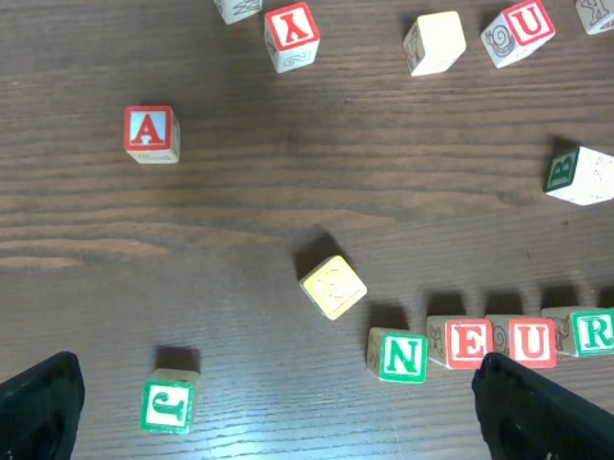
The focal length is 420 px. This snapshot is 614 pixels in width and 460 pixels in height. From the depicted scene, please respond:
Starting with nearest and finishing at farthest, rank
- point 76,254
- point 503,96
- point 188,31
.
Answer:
point 76,254, point 188,31, point 503,96

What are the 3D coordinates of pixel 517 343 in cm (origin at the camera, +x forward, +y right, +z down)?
(27.3, 13.3, 7.2)

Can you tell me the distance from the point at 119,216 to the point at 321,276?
145 mm

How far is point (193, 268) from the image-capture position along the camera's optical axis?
0.925ft

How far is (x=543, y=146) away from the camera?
0.324 m

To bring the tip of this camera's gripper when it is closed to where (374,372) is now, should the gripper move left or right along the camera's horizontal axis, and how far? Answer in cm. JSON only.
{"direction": "right", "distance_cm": 5.4}

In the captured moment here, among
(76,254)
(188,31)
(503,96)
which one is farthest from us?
(503,96)

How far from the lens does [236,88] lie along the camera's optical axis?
300mm

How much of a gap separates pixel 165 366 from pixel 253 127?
17.7cm

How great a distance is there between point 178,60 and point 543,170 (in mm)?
282

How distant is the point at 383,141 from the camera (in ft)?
1.015

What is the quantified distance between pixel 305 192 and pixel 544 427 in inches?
9.38

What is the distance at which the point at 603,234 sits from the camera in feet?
1.058

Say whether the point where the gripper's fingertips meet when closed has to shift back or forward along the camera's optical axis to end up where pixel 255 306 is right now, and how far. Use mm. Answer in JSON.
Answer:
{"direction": "forward", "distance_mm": 190}

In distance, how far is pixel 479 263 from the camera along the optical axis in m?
0.308

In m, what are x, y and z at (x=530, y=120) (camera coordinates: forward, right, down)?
(0.325, 0.168, -0.083)

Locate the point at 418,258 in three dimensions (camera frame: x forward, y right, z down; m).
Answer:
(0.303, 0.079, 0.021)

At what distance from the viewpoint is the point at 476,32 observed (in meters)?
0.328

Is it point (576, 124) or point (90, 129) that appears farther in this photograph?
point (576, 124)

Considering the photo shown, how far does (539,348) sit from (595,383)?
7.5 cm

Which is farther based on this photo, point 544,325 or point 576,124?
point 576,124

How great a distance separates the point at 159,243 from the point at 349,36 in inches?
8.19

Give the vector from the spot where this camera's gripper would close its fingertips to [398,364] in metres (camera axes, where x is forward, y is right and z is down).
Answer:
(0.167, 0.064, 0.050)

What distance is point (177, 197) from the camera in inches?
11.26

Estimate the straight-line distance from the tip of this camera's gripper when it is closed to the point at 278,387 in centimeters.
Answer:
20.0

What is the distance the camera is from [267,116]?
301 millimetres
